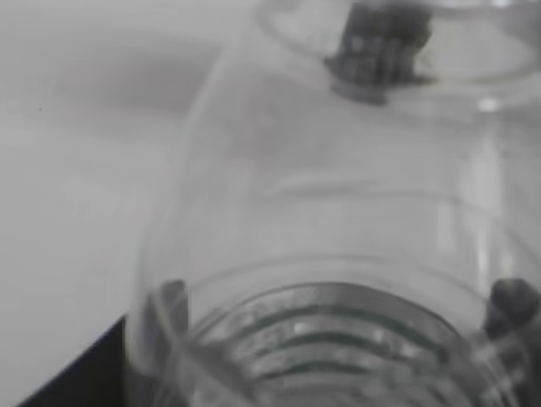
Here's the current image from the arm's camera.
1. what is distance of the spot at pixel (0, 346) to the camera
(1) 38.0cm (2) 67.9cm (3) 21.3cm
3
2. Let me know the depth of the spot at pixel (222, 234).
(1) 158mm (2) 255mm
2
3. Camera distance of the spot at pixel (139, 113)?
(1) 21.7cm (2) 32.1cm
2
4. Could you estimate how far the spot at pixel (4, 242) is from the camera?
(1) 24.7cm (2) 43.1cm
1
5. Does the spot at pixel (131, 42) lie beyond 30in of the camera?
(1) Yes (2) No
2
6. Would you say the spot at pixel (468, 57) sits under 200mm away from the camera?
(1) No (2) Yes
1
